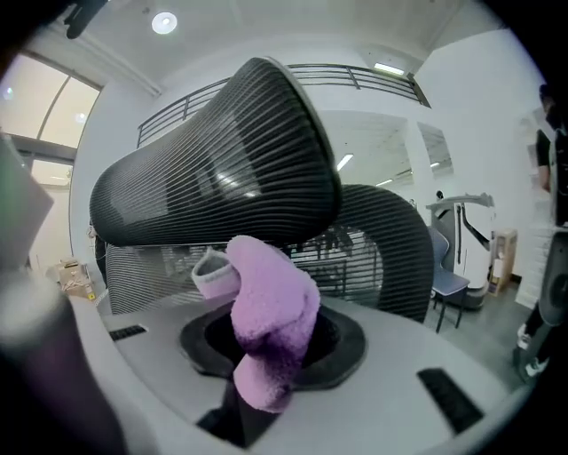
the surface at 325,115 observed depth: 140.8 cm
